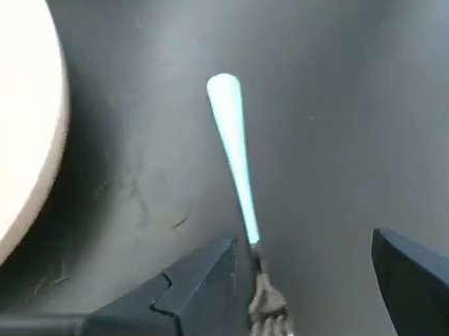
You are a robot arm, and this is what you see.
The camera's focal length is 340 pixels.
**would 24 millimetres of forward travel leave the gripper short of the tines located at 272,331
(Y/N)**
Y

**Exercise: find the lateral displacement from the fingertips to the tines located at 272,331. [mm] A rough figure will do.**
left: 13 millimetres

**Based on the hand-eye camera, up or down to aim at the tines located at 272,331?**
down

